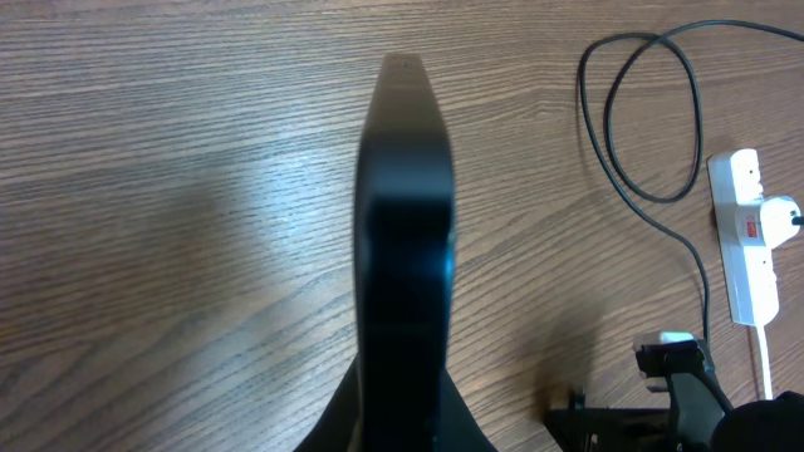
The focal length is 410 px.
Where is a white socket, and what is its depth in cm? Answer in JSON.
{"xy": [741, 239], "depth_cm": 44.4}
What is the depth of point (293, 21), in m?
0.270
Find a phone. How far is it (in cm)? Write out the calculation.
Position in the image: (402, 226)
Endpoints: (354, 252), (451, 252)
Size in pixels = 451 - 354 = 97 px
Real size ≈ 1.1 cm
Distance = focal length · real size / size in pixels = 410 · 1.1 / 97 = 4.6 cm
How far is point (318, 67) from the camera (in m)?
0.276
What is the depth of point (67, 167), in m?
0.218
